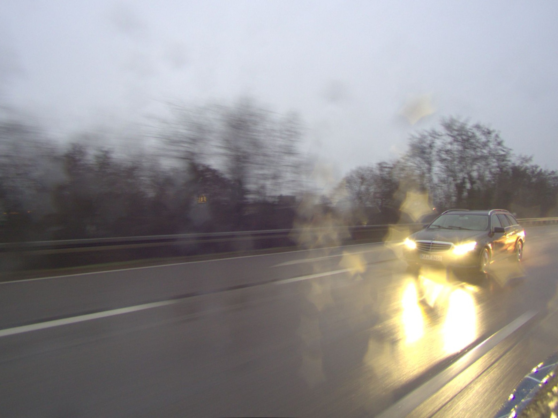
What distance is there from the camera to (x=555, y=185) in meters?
48.3

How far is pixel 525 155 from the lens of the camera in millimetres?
35603

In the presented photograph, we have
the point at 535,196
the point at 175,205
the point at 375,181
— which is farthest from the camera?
the point at 535,196

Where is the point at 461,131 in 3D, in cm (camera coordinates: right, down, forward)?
(1514, -624, 2965)

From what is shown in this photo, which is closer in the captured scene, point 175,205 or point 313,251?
point 313,251

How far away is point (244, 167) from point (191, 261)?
8.65 m

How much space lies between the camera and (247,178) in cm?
1668

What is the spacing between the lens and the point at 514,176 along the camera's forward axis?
37.0 metres

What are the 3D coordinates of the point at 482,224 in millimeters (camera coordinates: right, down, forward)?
(5676, 417, 10034)

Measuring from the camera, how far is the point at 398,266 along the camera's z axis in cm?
926

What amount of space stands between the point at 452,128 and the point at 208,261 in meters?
28.4

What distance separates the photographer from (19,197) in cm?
1133

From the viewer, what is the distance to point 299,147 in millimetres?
19523

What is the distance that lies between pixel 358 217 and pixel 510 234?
12637mm

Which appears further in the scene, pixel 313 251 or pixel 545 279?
pixel 313 251

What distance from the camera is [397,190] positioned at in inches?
1140

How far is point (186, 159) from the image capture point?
495 inches

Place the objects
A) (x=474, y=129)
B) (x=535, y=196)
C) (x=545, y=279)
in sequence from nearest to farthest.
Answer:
(x=545, y=279) < (x=474, y=129) < (x=535, y=196)

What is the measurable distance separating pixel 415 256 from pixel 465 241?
111cm

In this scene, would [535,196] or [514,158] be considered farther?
[535,196]

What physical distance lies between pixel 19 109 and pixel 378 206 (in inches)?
883

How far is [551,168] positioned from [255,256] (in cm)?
5700

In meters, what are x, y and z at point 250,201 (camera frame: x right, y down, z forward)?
(-1.47, -0.38, 17.42)
